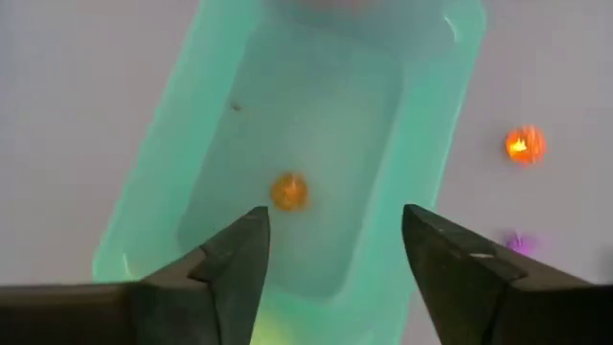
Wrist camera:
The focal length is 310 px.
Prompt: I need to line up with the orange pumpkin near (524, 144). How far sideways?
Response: right by 137 millimetres

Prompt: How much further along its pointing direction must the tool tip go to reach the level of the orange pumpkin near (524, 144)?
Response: 105 millimetres

